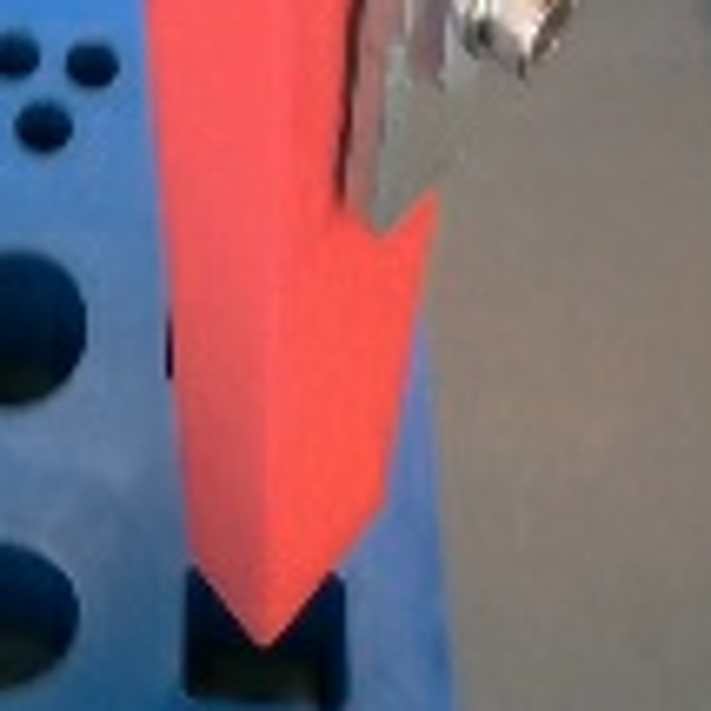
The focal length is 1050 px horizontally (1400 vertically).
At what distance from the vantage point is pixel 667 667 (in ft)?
1.14

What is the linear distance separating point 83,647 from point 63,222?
0.336 feet

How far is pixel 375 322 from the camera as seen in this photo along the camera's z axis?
183 mm

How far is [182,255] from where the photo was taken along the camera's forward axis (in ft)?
0.54

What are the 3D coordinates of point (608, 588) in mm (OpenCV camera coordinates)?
(82, 57, 354)

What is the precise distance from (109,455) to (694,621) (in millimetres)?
197

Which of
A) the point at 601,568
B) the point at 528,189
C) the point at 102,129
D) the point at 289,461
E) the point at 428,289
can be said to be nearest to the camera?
the point at 289,461

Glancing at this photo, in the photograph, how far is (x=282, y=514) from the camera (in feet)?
0.64

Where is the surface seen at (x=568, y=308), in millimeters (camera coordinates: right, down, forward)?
(79, -13, 402)

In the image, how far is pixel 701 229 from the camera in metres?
0.43

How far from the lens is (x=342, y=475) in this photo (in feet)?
0.69

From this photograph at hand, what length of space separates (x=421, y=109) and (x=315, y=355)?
0.04 metres

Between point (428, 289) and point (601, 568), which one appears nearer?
point (601, 568)

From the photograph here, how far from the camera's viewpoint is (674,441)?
38.5 cm

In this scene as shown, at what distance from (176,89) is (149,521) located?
0.15 meters

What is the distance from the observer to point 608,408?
15.18 inches

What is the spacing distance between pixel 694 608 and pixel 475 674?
7.9cm

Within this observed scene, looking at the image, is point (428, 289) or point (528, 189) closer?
point (428, 289)

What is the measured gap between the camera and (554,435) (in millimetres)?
376

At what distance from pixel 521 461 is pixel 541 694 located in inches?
2.44

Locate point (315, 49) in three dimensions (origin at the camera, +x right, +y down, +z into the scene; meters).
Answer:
(-0.005, -0.028, 0.124)

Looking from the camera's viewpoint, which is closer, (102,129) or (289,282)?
(289,282)

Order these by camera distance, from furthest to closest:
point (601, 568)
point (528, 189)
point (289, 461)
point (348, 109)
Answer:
point (528, 189) > point (601, 568) > point (289, 461) > point (348, 109)
